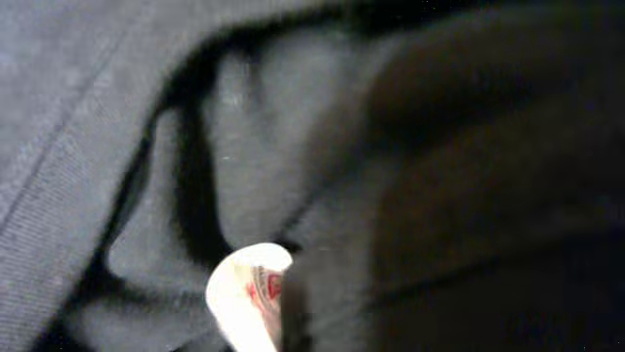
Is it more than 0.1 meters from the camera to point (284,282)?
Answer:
no
